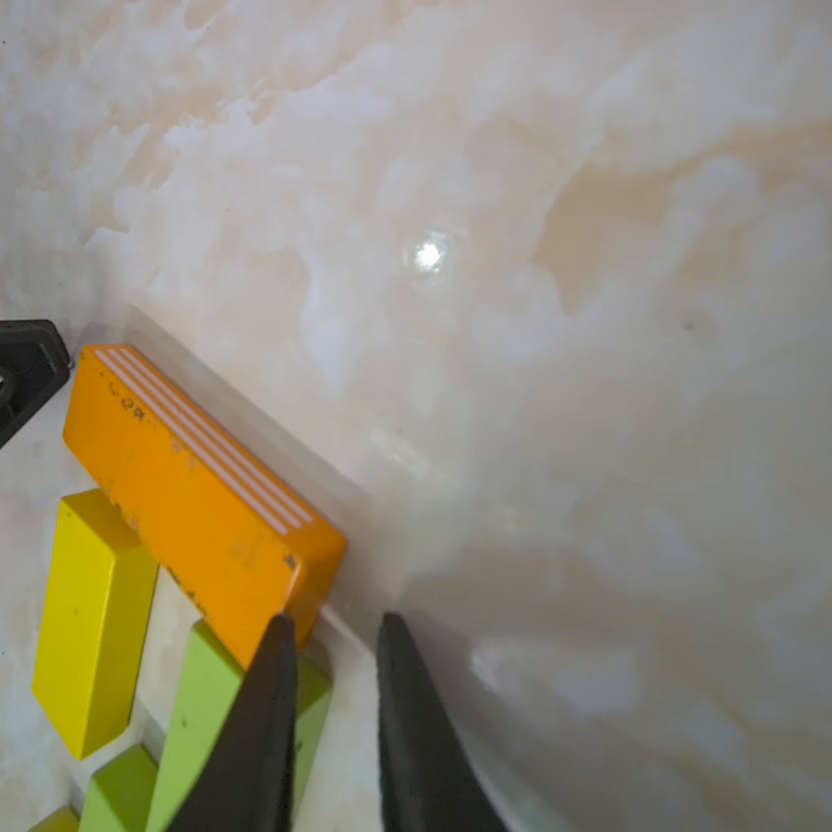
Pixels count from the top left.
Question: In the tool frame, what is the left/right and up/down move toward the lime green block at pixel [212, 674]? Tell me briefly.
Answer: About 1.1 in to the left and 0.4 in down.

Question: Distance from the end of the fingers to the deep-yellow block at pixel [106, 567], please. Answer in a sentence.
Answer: That's about 2.7 in.

